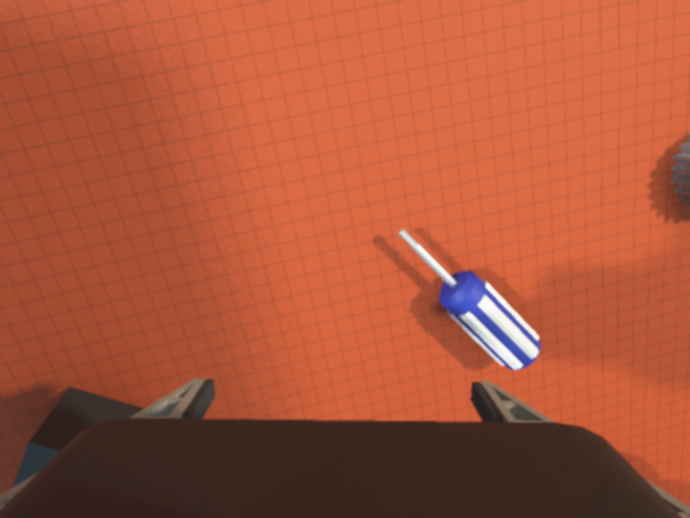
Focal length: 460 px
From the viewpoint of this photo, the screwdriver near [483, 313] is 20.6 centimeters away.
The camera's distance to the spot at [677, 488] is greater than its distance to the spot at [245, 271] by 8.3 centimeters.
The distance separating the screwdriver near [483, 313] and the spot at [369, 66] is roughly 11.6 centimeters.
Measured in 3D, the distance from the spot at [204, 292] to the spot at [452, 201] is 11.9 centimeters.
